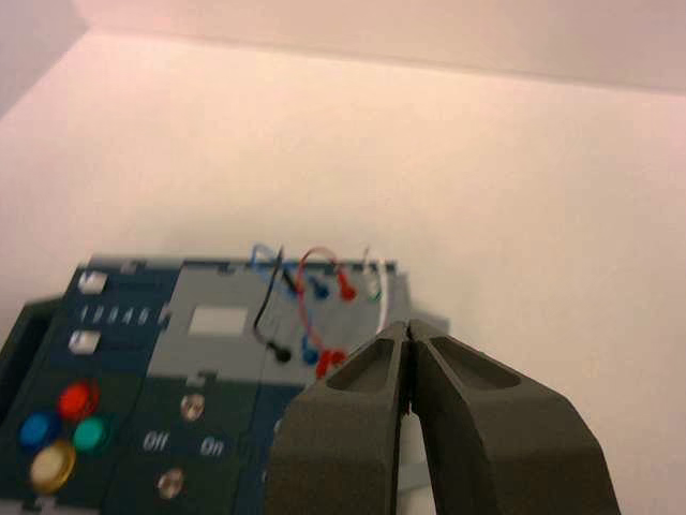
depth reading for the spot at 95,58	784 mm
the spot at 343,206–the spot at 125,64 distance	486 mm
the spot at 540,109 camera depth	548 mm
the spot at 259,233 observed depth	535 mm
